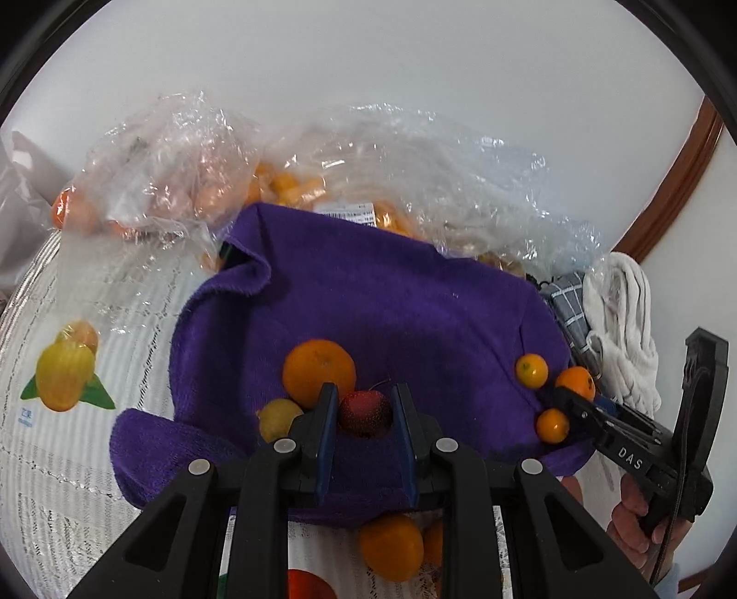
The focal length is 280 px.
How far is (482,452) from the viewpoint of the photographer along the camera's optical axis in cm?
17.5

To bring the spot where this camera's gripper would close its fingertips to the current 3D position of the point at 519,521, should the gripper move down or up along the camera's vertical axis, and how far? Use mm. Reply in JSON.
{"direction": "down", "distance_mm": 18}

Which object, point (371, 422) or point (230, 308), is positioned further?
point (230, 308)

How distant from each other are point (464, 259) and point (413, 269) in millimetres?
57

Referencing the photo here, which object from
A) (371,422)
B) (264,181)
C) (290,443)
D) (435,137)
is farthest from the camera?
(435,137)

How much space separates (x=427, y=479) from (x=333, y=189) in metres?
0.233

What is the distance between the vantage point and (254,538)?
43 mm

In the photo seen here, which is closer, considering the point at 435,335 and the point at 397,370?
the point at 397,370

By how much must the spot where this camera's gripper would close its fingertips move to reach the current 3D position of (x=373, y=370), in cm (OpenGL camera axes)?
(0.5, 0.1, -5.5)

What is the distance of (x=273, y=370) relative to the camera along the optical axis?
160 millimetres

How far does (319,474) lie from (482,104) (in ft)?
1.239

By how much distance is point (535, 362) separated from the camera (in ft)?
0.717

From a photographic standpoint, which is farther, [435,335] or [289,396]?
[435,335]

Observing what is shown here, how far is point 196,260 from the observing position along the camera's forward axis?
0.620 feet

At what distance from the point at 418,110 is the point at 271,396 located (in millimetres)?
296

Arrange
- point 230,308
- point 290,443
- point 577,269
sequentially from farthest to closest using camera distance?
point 577,269
point 230,308
point 290,443

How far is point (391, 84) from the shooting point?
22.4 cm

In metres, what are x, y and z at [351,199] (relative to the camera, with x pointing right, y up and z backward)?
(-0.013, 0.110, -0.245)

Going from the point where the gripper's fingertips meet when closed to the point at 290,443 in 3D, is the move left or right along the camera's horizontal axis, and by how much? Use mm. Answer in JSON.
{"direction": "left", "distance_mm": 22}

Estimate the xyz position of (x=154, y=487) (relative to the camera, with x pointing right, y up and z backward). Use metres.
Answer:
(-0.083, -0.066, -0.073)

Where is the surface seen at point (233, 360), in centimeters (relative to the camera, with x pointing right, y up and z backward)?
(-7.4, -2.3, -14.5)

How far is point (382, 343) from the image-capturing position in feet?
0.663

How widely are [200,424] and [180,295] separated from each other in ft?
0.359

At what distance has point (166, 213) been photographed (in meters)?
0.163

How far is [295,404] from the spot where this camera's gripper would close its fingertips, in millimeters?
37

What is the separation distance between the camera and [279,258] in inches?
8.39

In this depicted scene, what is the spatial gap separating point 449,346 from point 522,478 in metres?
0.171
